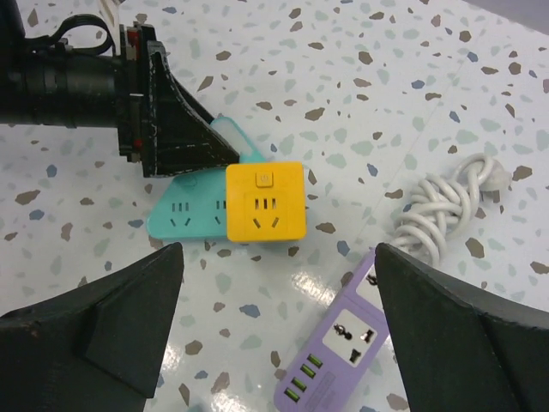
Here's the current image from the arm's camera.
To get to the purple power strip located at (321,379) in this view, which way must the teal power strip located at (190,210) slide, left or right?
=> right
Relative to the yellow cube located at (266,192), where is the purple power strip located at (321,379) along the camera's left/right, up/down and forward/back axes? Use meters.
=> right by 0.042, down by 0.146, forward by 0.013
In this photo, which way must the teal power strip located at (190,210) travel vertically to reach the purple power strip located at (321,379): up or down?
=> down
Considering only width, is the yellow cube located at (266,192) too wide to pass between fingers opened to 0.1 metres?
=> No.
